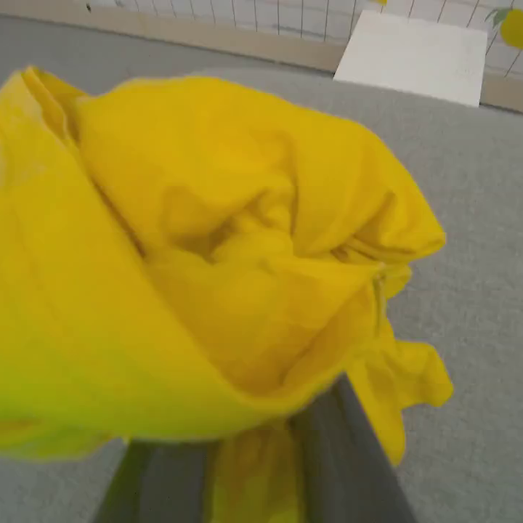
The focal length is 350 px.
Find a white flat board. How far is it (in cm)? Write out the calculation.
Location: (409, 54)
Opposite edges: (348, 41), (484, 67)
Apparent span = √((484 − 348)² + (67 − 41)²) = 138 px
Real span ≈ 21.7 cm
Distance from the camera = focal length × real span ÷ apparent span = 350 × 21.7 ÷ 138 = 55.0 cm
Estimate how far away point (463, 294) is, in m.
0.16
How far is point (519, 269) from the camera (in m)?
0.16
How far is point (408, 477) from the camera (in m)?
0.13
